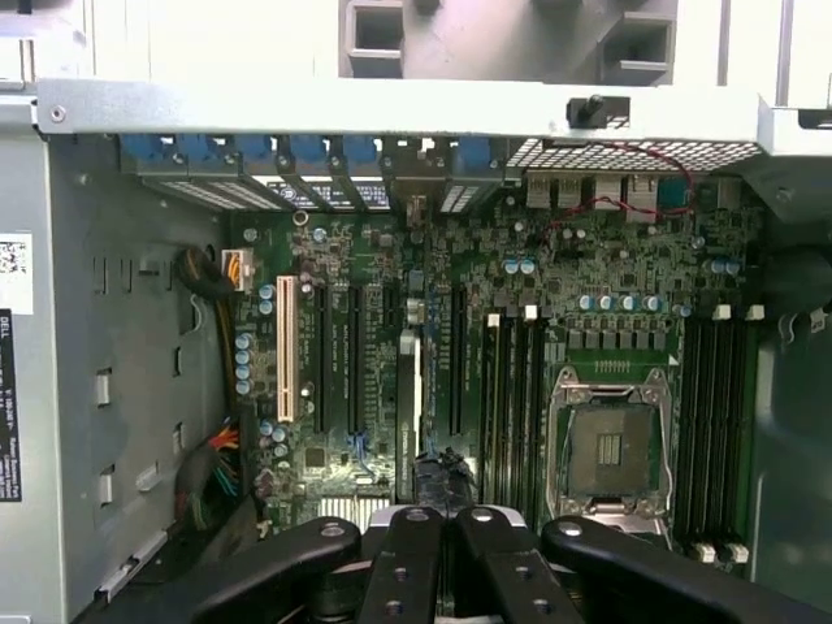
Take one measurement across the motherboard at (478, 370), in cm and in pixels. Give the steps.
Physical size ≈ 31.0 cm
Edges: (237, 370), (745, 370)
Apparent size = 745 − 237 = 508 px
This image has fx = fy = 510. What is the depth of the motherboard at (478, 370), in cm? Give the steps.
Distance = focal length × physical size / apparent size = 510 × 31.0 / 508 = 31.1 cm
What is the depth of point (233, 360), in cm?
31.1
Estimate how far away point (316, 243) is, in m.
0.308
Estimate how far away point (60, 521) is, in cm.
17.1
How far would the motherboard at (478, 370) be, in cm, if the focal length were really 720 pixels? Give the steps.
Distance = focal length × physical size / apparent size = 720 × 31.0 / 508 = 43.9 cm
